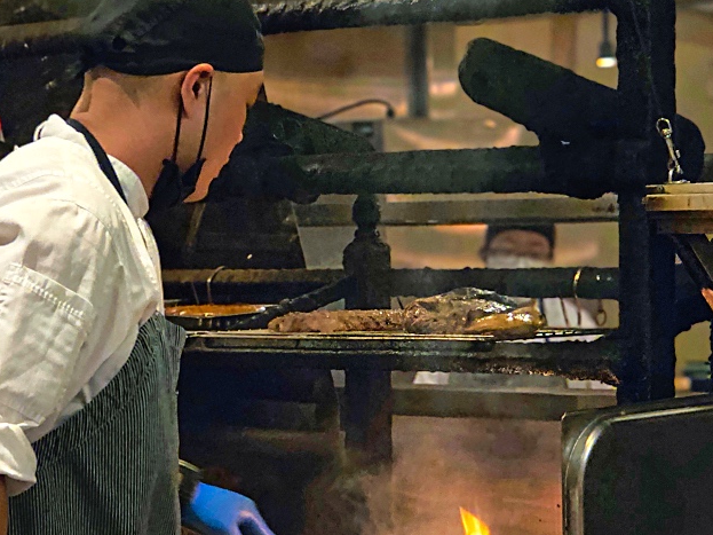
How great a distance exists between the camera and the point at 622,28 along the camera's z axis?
2595 millimetres

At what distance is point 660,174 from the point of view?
8.35 ft

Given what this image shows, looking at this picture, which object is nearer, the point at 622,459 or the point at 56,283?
the point at 56,283

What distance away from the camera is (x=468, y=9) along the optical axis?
9.03ft

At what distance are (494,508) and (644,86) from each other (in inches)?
37.0

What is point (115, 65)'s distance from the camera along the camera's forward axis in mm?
2065

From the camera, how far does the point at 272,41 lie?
596 centimetres

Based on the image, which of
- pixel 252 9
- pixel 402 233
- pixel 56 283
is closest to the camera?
pixel 56 283

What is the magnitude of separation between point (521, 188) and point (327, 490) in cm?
79

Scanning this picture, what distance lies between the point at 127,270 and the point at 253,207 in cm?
134

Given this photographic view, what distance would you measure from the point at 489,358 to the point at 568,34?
13.9 ft

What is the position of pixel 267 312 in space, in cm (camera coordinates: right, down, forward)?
(-16, 8, 298)

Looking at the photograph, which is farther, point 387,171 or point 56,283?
point 387,171

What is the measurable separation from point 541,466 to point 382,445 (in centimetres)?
39

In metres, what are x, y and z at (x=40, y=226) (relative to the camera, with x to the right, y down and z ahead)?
(-0.35, -0.05, 1.84)

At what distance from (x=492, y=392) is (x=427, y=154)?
0.92m

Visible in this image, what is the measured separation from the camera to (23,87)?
3.64 metres

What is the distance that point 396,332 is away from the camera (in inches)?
109

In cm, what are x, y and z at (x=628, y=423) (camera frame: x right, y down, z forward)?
(38, 22, 233)

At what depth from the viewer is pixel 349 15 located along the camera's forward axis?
294 cm

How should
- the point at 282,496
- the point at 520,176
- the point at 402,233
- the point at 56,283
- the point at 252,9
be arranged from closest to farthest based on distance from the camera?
the point at 56,283, the point at 252,9, the point at 520,176, the point at 282,496, the point at 402,233

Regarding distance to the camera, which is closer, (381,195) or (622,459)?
(622,459)

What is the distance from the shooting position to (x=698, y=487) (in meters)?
2.43
